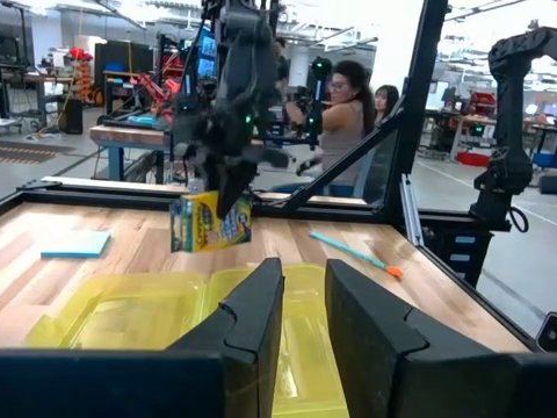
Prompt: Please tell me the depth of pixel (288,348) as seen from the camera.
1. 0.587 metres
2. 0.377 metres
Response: 2

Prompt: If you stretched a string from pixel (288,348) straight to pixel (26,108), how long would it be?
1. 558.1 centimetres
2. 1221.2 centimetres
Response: 1

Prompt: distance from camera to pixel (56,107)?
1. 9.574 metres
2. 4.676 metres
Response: 2

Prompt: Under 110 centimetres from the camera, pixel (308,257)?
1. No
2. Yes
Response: 2

